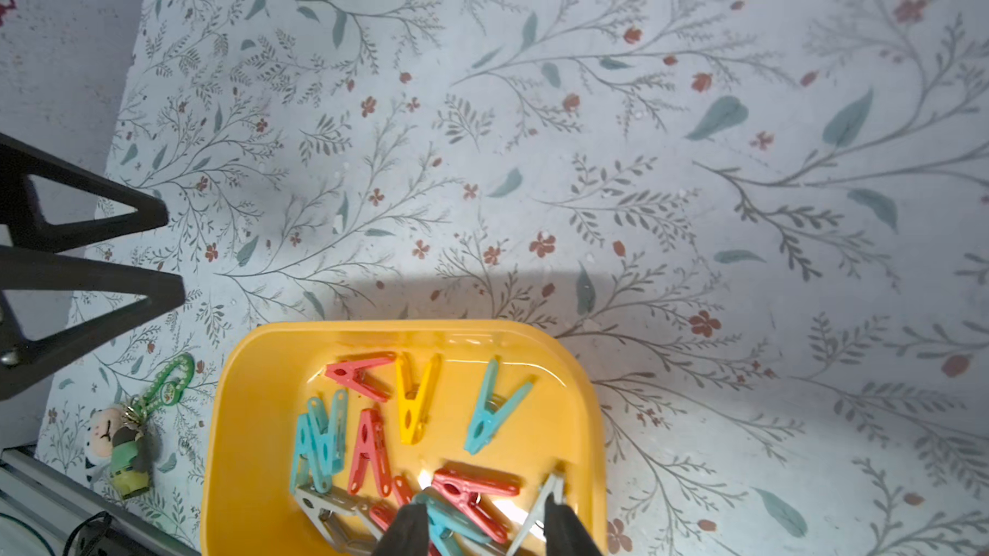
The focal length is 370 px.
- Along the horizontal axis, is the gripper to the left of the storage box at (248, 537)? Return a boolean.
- false
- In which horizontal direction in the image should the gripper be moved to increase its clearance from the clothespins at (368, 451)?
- right
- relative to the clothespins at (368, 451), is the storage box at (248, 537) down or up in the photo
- down
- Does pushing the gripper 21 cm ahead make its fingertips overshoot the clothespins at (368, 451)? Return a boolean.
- true
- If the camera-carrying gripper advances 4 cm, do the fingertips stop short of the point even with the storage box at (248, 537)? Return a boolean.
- true
